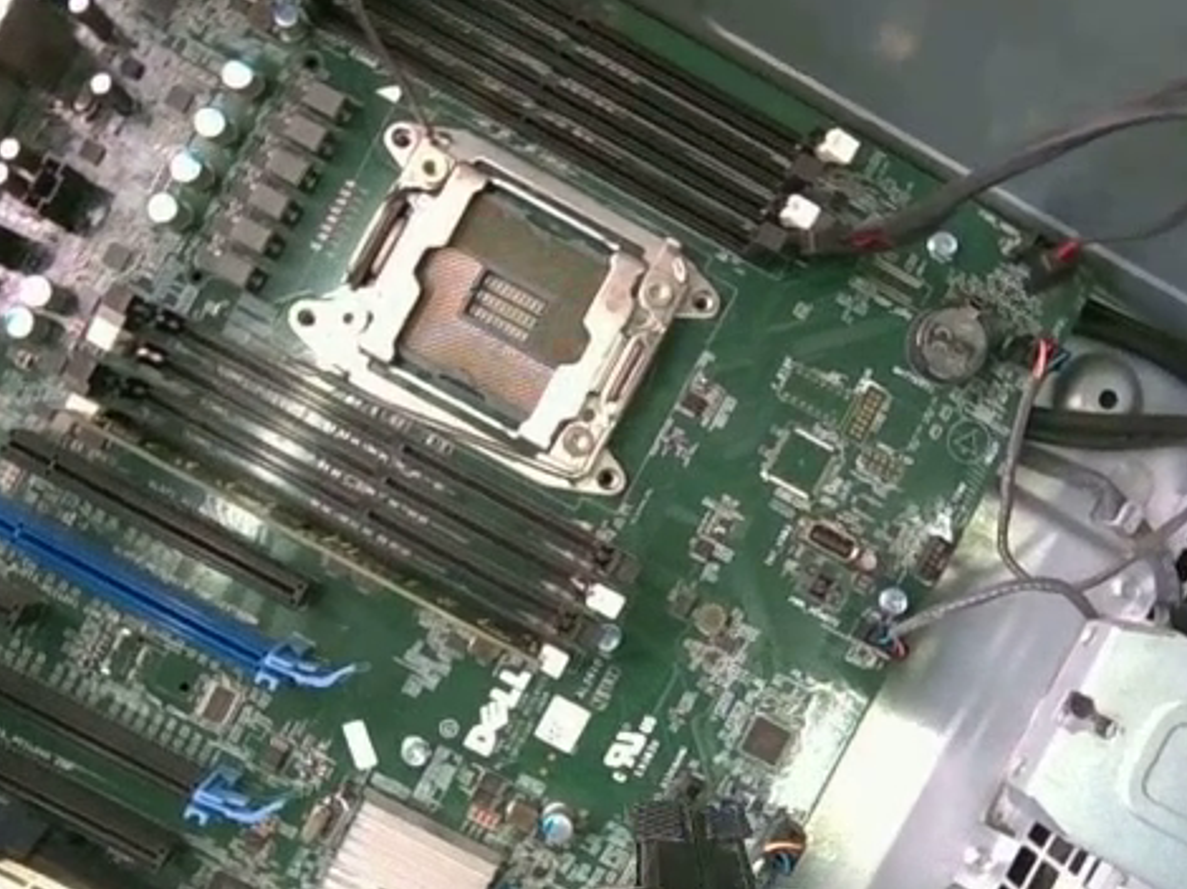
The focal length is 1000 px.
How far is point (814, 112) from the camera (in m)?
0.278
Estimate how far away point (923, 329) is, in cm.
27.6
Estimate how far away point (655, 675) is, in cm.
28.2
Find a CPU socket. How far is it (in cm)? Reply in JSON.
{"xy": [501, 311], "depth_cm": 27.5}
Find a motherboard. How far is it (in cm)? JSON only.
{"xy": [377, 476], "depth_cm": 27.3}
